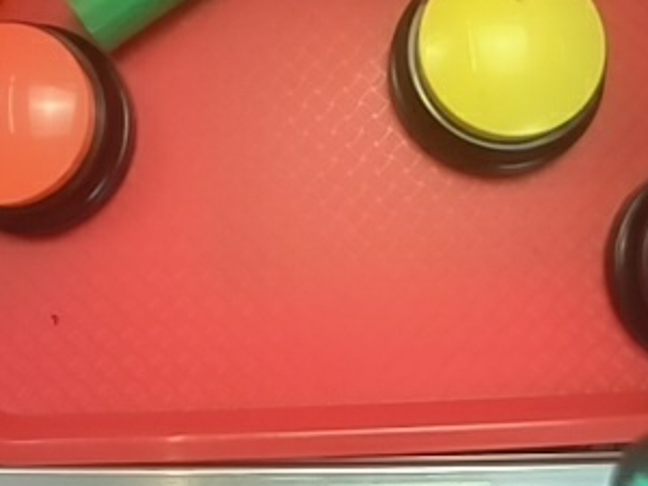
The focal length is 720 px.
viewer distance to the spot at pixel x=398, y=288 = 32.7 centimetres.
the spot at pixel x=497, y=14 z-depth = 30.2 centimetres.
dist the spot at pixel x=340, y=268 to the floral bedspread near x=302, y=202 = Not found.
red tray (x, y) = x=316, y=353
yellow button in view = Yes.
